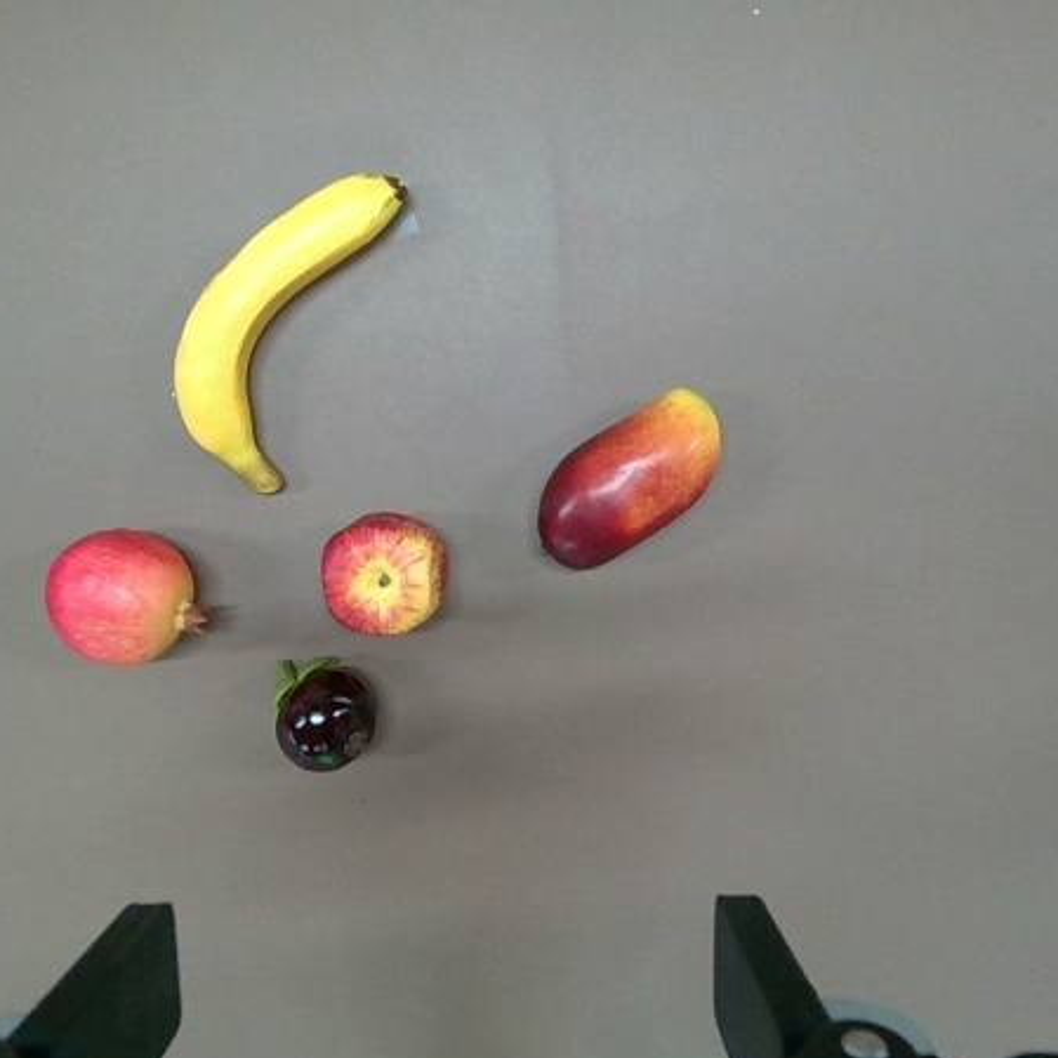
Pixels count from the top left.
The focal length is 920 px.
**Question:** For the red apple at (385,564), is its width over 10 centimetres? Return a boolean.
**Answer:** False

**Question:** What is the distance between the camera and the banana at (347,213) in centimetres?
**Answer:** 48.3 centimetres.

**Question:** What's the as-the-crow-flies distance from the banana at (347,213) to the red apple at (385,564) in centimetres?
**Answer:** 18.7 centimetres.

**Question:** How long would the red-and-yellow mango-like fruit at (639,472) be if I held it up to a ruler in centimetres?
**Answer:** 11.5 centimetres.

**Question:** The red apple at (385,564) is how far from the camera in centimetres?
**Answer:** 49.3 centimetres.

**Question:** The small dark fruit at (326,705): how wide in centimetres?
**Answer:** 5.7 centimetres.

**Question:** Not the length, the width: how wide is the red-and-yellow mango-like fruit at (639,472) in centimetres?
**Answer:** 6.3 centimetres.

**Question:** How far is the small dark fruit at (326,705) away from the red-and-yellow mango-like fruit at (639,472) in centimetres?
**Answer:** 22.0 centimetres.

